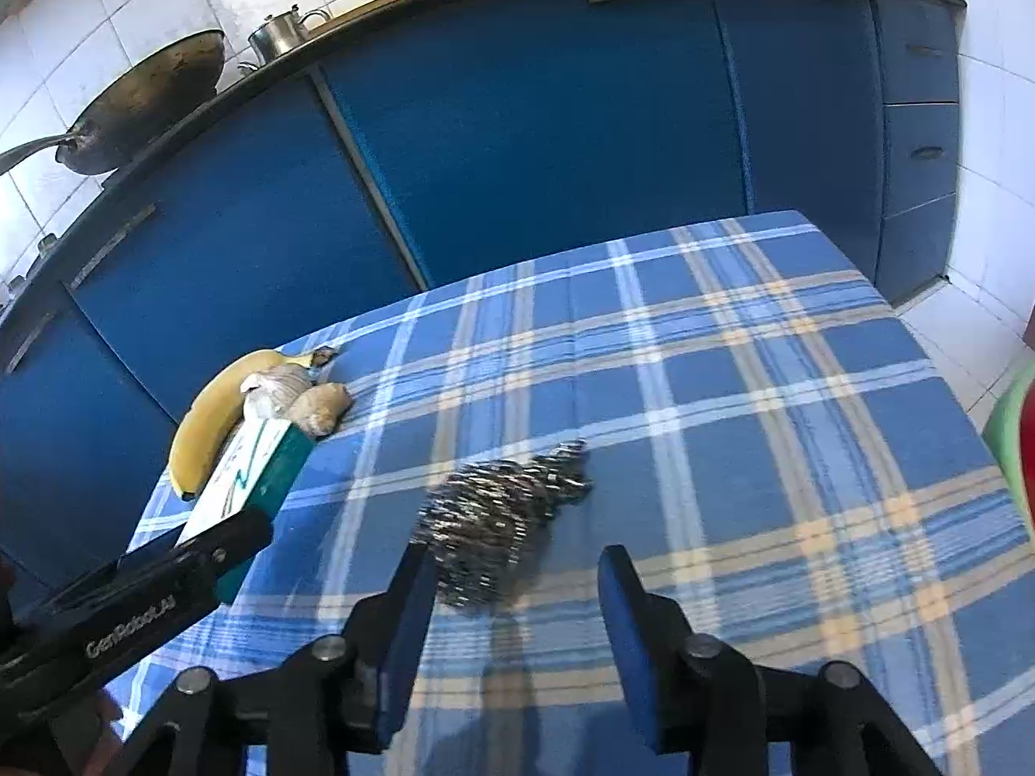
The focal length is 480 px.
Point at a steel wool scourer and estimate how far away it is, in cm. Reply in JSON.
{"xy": [501, 512], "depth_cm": 17.5}
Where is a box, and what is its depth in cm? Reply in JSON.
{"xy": [250, 466], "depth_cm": 19.7}
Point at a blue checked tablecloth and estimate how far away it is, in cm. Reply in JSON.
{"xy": [757, 405], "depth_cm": 19.0}
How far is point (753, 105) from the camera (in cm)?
46.7
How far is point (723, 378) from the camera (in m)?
0.20
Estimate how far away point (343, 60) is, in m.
0.33
